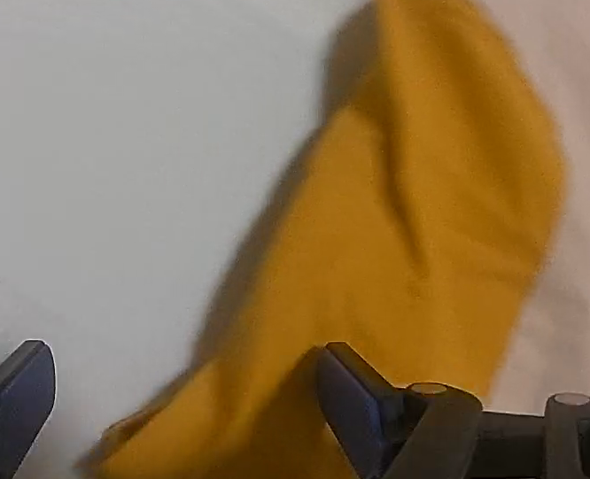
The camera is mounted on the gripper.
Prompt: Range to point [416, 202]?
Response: 19.2 centimeters

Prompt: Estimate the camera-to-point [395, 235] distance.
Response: 19.2 centimeters

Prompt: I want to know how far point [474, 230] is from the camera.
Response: 20.0 centimeters

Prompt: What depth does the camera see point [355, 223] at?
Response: 19.1 centimeters

